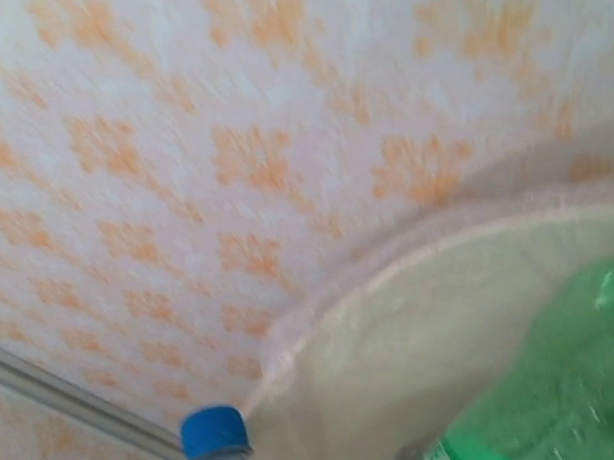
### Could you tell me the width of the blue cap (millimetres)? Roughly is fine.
Roughly 29mm

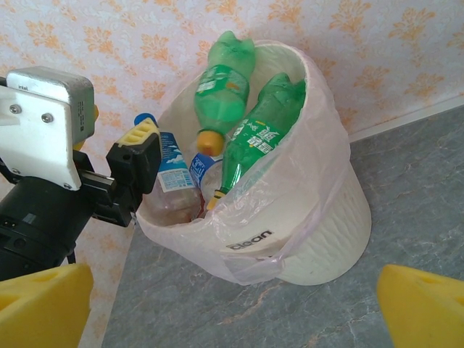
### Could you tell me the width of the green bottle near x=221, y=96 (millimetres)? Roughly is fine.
Roughly 57mm

